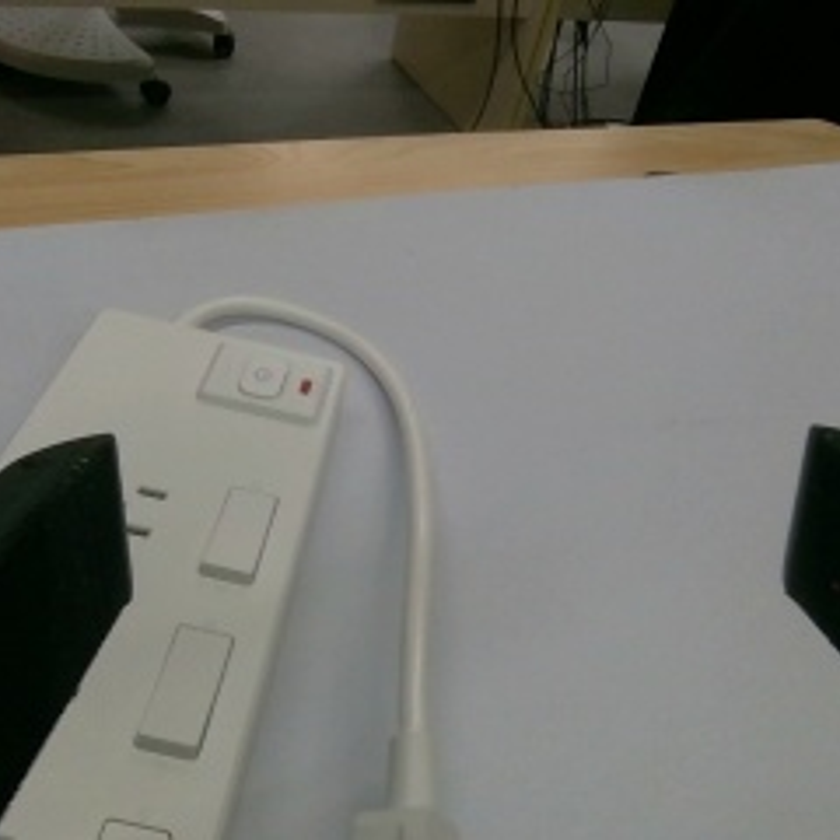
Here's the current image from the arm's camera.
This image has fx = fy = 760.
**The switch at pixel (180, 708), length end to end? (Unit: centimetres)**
2.9

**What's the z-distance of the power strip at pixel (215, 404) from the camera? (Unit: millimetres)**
234

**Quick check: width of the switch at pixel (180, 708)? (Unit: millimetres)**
13

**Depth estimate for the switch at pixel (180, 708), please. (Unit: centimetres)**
16.8

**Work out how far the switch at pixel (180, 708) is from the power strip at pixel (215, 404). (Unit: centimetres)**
9.6

